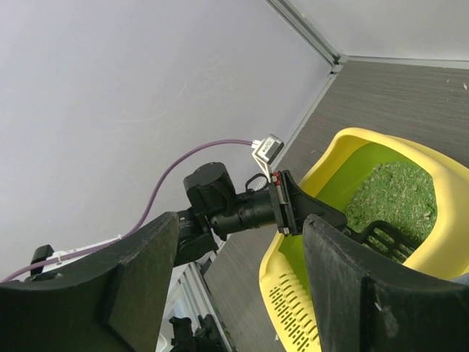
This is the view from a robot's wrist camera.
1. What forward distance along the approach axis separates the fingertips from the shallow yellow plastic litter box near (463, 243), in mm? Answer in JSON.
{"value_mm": 81}
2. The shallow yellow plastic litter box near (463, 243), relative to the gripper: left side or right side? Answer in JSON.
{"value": "right"}
